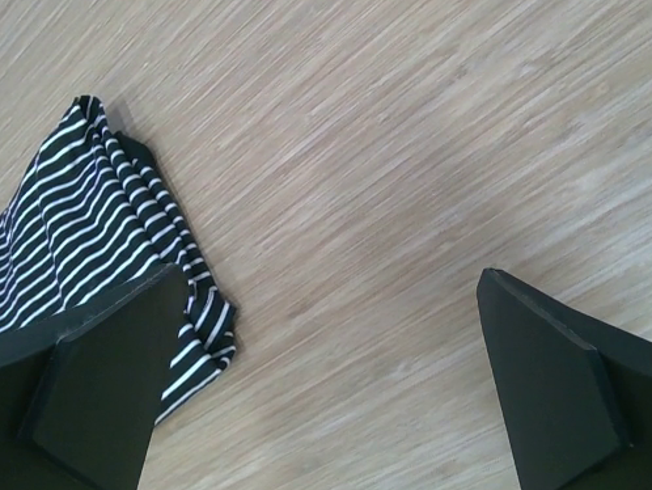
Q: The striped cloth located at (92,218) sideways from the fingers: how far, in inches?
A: 5.6 in to the left to line up with the striped cloth located at (92,218).
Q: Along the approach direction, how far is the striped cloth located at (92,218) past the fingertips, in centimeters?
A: 11.3 cm ahead.
